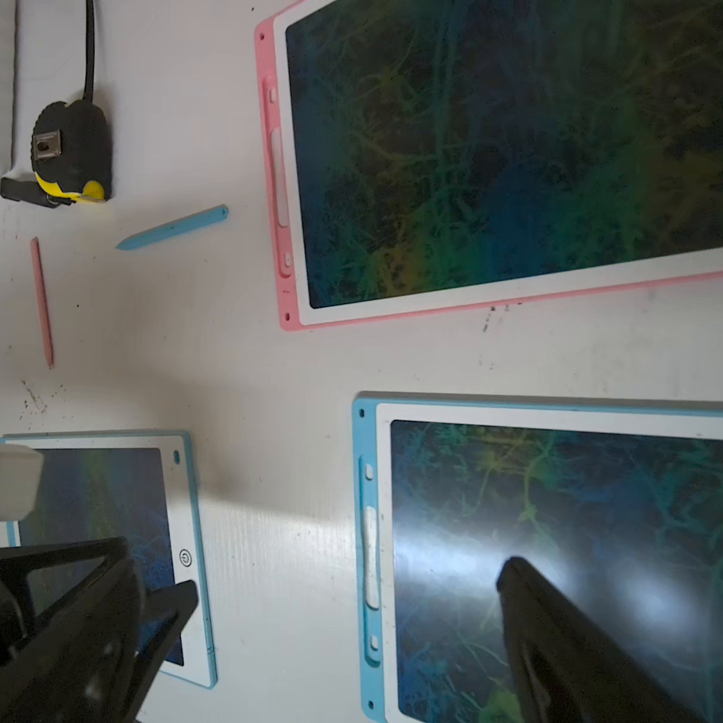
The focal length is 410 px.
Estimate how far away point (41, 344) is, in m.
0.40
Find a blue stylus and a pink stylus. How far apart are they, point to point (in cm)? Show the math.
Blue stylus: at (173, 228), depth ~ 31.0 cm
Pink stylus: at (41, 302), depth ~ 38.8 cm
Difference in the image plane ~ 16.0 cm
Depth difference = 38.8 - 31.0 = 7.8 cm
Distance = sqrt(difference in the image plane**2 + depth difference**2) = sqrt(16.0**2 + 7.8**2) = 17.8 cm
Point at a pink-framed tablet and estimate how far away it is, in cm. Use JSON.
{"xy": [542, 158], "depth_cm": 19.6}
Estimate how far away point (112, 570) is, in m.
0.09
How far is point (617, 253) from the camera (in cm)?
18.5
